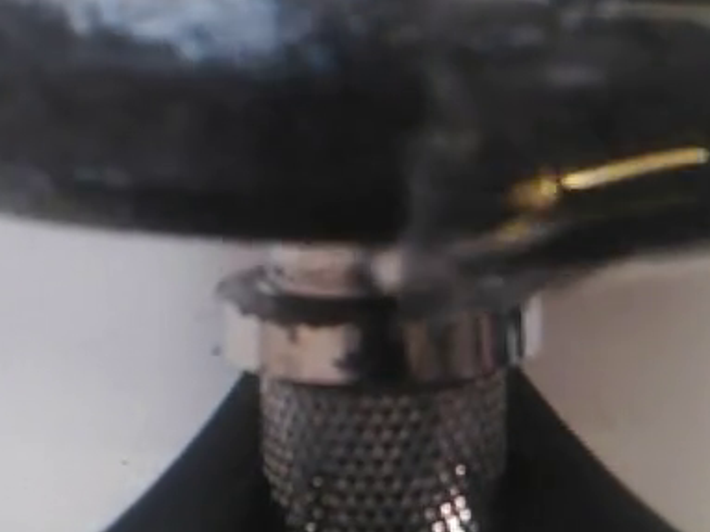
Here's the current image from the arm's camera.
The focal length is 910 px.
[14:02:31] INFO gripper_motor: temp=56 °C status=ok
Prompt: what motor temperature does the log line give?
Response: the log gives a motor temperature of 56 °C.

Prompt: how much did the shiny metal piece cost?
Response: can't tell from the photo

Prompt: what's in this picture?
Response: a blurry close-up of a shiny dark curved object above a silvery metal ring and a cylinder with a dotted, textured surface, against a pale background.

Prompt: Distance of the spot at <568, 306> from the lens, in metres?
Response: 0.148 meters.

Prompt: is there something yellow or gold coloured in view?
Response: yes, there's a gold-yellow streak on the right side of the dark object.

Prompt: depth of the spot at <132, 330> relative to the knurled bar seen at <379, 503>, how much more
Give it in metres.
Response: 0.061 meters.

